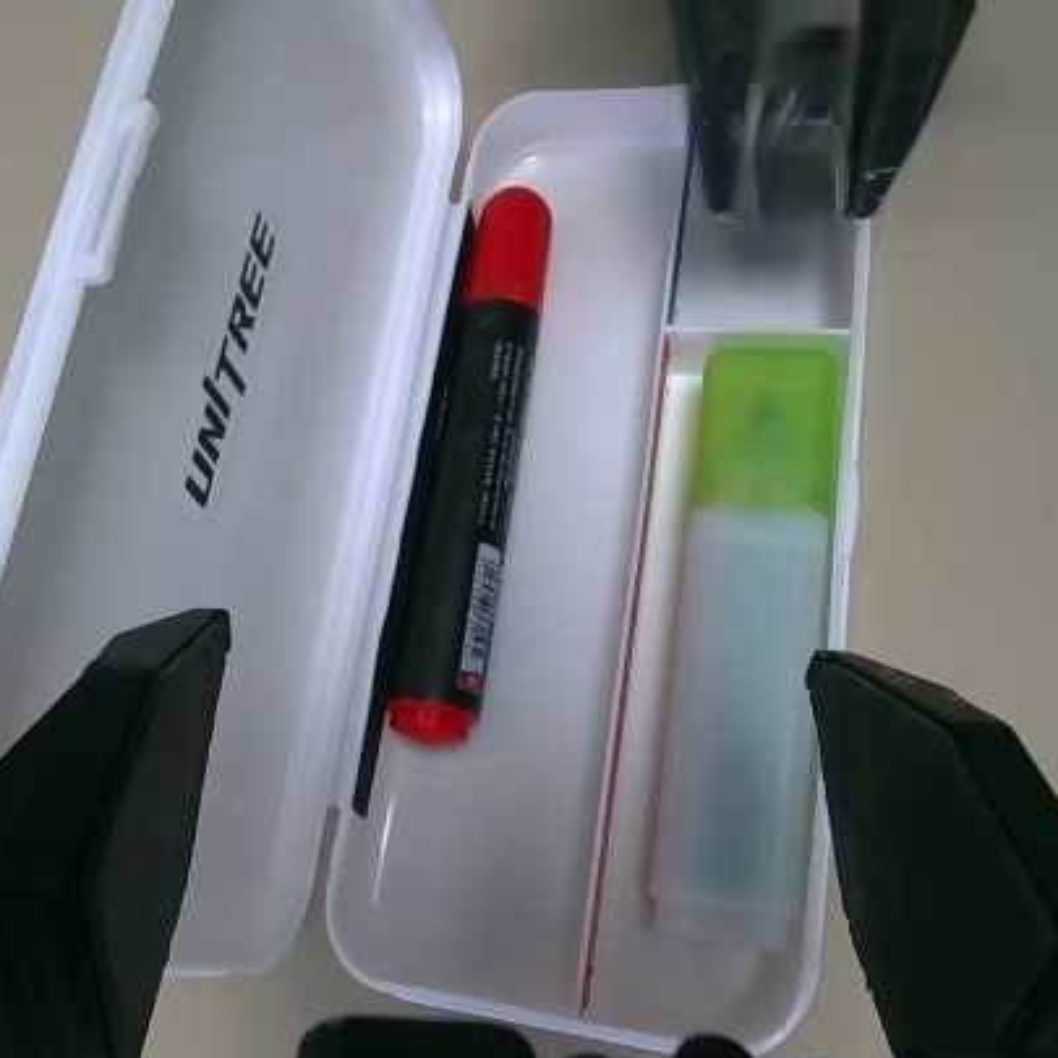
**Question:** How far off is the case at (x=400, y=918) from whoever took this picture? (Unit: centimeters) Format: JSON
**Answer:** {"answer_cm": 19.5}

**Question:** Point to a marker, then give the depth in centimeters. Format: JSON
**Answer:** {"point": [479, 468], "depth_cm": 20.8}

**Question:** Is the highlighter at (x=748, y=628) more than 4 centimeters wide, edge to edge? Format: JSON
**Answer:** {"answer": false}

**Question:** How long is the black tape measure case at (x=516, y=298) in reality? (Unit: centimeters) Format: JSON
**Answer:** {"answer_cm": null}

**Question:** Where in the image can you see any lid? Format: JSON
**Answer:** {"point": [181, 445]}

